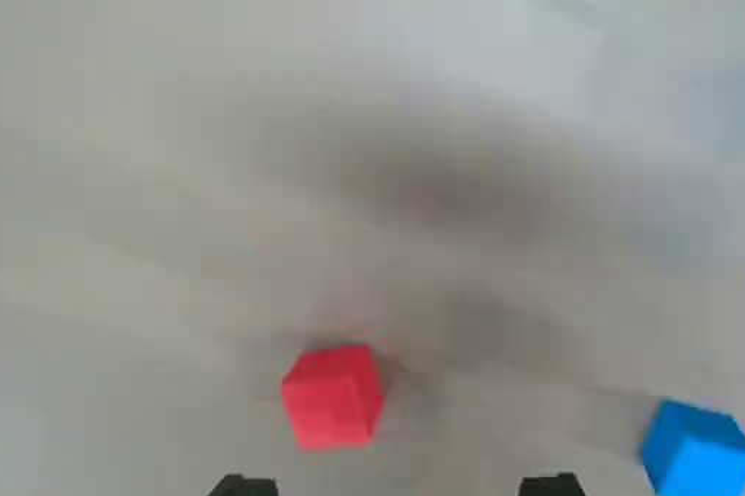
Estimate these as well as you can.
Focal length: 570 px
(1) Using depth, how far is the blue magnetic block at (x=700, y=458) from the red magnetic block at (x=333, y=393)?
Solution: 16.5 centimeters.
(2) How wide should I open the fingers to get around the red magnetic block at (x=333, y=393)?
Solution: 4.8 centimeters.
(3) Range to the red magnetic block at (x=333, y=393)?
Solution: 25.1 centimeters.
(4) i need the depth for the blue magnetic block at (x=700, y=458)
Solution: 24.7 centimeters.
